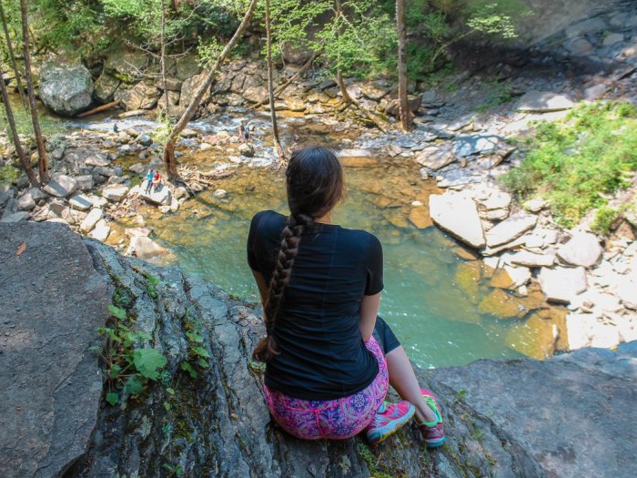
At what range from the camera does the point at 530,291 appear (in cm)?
725

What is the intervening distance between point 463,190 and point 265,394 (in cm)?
859

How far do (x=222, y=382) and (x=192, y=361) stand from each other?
0.23m

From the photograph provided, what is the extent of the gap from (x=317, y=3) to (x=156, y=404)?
44.5 ft

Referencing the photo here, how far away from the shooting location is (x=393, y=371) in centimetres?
239

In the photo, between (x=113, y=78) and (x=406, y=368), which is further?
(x=113, y=78)

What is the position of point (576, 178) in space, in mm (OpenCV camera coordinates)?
(5507, -1282, 8384)

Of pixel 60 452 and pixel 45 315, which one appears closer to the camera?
pixel 60 452

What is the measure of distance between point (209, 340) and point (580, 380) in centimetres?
351

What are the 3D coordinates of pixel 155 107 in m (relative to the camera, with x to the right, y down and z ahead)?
(-6.19, -4.98, 15.36)

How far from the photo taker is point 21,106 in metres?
14.6

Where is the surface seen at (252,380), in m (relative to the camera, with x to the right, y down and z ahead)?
(-0.43, 0.92, 2.63)

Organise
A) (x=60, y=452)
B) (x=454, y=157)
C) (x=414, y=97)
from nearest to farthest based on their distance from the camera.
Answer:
(x=60, y=452) → (x=454, y=157) → (x=414, y=97)

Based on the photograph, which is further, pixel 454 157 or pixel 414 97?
pixel 414 97

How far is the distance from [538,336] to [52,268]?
6727 mm

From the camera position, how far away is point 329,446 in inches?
87.4

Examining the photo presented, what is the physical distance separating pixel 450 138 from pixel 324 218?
11375mm

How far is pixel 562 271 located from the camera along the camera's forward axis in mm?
7269

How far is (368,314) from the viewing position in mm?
2009

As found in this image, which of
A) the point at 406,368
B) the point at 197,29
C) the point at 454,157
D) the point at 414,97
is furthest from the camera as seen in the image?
the point at 197,29

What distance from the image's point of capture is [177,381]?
233cm

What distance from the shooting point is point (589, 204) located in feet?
26.4

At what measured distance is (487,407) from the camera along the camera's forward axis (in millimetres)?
3595
